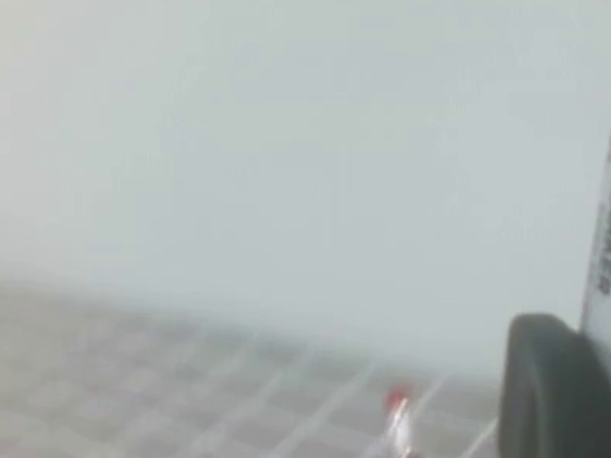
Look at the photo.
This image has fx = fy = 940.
[request] In terms of depth, which comes first from the camera: pixel column 597, row 378 or pixel column 462, row 415?
[reply] Pixel column 597, row 378
[request] So how far away from us is pixel column 507, row 39 in this picture (cm)? Don't use digits.
[reply] Forty-five centimetres
[request] Depth to pixel column 53, row 368, please. Measure in cm. Don't use digits.
[reply] Sixty-seven centimetres
[request] What is the direct line distance between pixel column 597, row 378 and pixel column 289, row 10 (cm)? Don't use digits.
[reply] Forty-four centimetres
[request] Depth to pixel column 344, row 106, please. Measure in cm. Don't use digits.
[reply] Fifty-two centimetres
[request] Camera distance of pixel column 358, row 340 (cm)? Don't use digits.
[reply] Sixty centimetres
[request] What's the spatial distance between pixel column 344, row 106 and pixel column 507, row 39 (cm)? Don't use digits.
[reply] Ten centimetres
[request] the depth at pixel column 289, row 10 (cm)? Don't use digits.
[reply] Fifty-one centimetres
